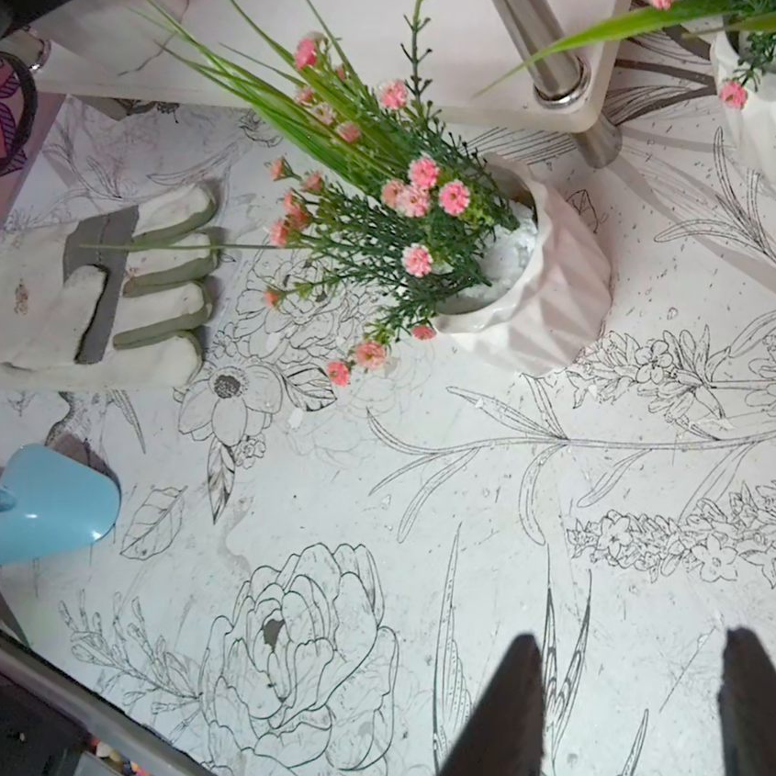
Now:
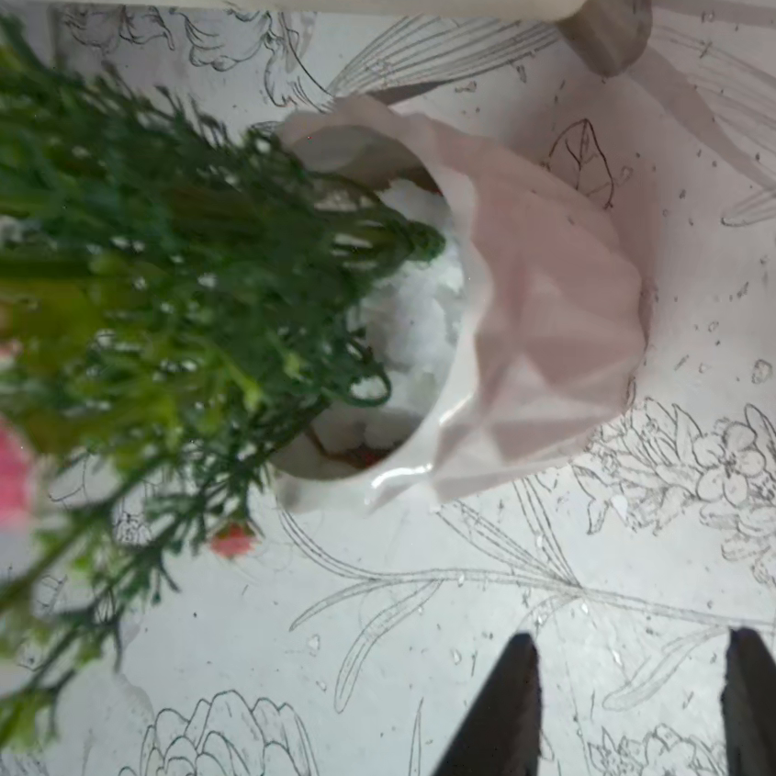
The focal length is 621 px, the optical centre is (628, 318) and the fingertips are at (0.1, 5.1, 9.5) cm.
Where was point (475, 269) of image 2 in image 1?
[542, 222]
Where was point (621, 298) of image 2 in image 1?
[602, 271]
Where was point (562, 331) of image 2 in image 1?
[576, 267]
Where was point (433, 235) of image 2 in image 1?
[515, 220]
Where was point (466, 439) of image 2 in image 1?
[531, 300]
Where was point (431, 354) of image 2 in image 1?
[510, 273]
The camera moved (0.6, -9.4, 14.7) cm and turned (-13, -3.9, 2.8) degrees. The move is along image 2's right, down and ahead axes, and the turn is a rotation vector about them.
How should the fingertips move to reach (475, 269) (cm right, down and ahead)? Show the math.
Same point in image 1: (542, 222)
Lens distortion: small
With the camera's turn undone = (542, 222) rotated by (13, 3.9, -2.8) degrees = (572, 75)
Disparity in y = 75 - 269 = -194 px
Pixels from centre = 75 - 318 = -243 px
Depth = (focal length · move down - pixels from centre · move ahead) / disparity = (621 · (-9.4) - (-243) · 14.7) / (-194) = (-5837.4 - (-3572.1)) / (-194) = -2265.3 / (-194) = 11.7 cm
Right of the camera = (x - centre x) · depth / focal length = (475 - 628) · 11.7 / 621 = -2.9 cm
Down from the camera = (y - centre y) · depth / focal length = (269 - 318) · 11.7 / 621 = -0.9 cm
From the fingertips = (right, down, depth) - fingertips = (-2.9, -0.9, 11.7) - (0.1, 5.1, 9.5) = (-3.0, -6.0, 2.2) cm
Would closing now pinch that exact spot? no
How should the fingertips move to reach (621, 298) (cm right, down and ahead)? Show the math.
Same point in image 1: (602, 271)
Lens distortion: small
With the camera's turn undone = (602, 271) rotated by (13, 3.9, -2.8) degrees = (638, 125)
Disparity in y = 125 - 298 = -173 px
Pixels from centre = 125 - 318 = -193 px
Depth = (focal length · move down - pixels from centre · move ahead) / disparity = (621 · (-9.4) - (-193) · 14.7) / (-173) = (-5837.4 - (-2837.1)) / (-173) = -3000.3 / (-173) = 17.3 cm
Right of the camera = (x - centre x) · depth / focal length = (621 - 628) · 17.3 / 621 = -0.2 cm
Down from the camera = (y - centre y) · depth / focal length = (298 - 318) · 17.3 / 621 = -0.6 cm
From the fingertips = (right, down, depth) - fingertips = (-0.2, -0.6, 17.3) - (0.1, 5.1, 9.5) = (-0.3, -5.7, 7.8) cm
Would closing now pinch that exact spot? no
